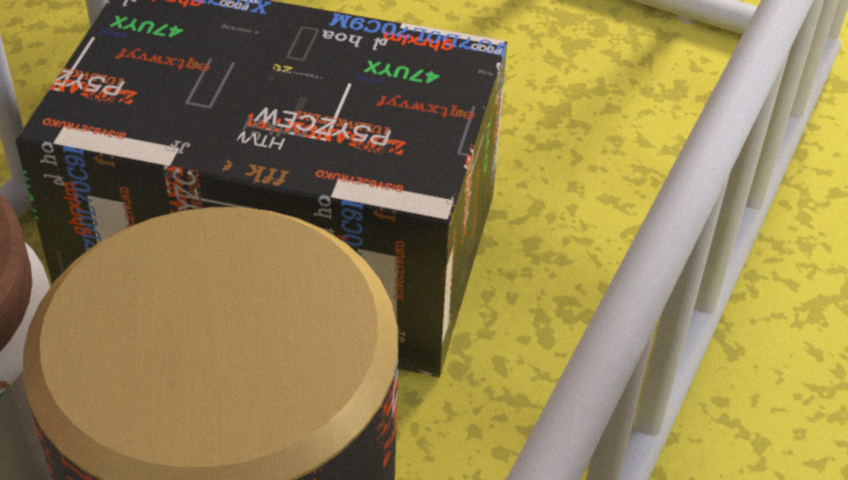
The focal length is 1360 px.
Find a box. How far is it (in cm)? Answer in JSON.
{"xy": [279, 139], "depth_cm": 37.0}
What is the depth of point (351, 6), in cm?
52.0
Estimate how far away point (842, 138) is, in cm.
47.6
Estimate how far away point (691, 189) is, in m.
0.271
